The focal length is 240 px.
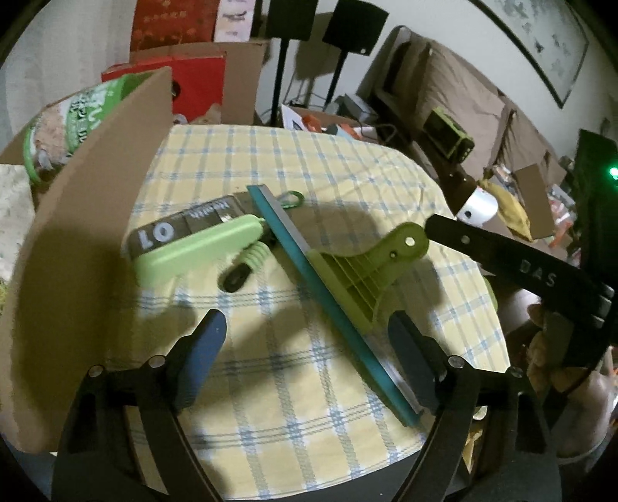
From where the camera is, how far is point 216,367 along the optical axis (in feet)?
0.428

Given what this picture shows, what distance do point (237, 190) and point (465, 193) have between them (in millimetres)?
509

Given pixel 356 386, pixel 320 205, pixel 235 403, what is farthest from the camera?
pixel 320 205

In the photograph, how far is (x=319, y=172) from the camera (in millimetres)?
271

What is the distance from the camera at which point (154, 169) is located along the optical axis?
214 mm

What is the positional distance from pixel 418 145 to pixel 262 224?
0.570 metres

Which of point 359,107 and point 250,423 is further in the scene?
point 359,107

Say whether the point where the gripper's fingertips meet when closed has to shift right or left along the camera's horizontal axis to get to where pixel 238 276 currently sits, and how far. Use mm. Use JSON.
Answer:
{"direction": "left", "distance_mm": 47}

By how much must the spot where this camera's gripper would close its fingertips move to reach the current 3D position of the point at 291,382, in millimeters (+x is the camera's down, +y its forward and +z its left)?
(51, 6, 10)

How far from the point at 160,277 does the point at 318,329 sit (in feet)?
0.392

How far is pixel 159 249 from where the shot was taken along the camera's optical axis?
14.1 centimetres

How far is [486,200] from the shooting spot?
0.574 meters

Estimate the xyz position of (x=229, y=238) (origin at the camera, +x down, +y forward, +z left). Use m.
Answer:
(-0.008, 0.167, 0.056)

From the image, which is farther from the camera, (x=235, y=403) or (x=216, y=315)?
(x=235, y=403)

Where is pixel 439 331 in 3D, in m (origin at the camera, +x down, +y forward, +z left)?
(0.074, 0.183, -0.120)

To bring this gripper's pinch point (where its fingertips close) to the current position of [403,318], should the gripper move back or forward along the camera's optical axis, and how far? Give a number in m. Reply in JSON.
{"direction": "back", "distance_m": 0.036}

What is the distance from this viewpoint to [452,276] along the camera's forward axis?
22.8 cm

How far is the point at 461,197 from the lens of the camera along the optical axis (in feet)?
1.545

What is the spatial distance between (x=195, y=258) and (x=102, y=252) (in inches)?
2.87

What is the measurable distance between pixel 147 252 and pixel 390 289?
0.195 metres

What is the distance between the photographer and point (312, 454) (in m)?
0.109

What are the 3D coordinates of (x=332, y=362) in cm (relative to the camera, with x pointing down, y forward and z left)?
(7.8, 15.1, -1.8)

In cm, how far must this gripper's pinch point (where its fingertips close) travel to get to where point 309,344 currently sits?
3.9

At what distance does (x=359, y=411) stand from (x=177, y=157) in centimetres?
30.1

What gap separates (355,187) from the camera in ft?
0.887

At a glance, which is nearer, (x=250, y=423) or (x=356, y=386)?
(x=250, y=423)

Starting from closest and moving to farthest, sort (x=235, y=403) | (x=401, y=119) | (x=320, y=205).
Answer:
(x=235, y=403)
(x=320, y=205)
(x=401, y=119)
